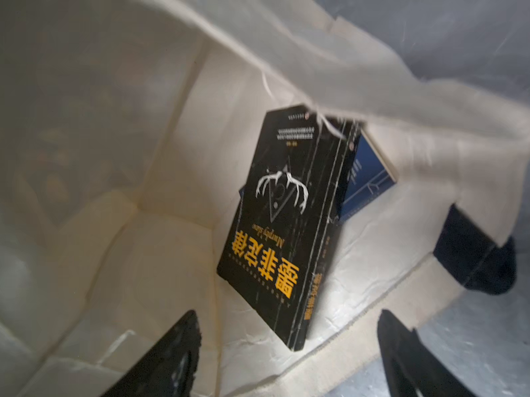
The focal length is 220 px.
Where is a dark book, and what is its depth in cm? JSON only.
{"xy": [283, 233], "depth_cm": 22.5}
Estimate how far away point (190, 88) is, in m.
0.253
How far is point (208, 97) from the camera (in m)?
0.268
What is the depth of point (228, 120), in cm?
28.9
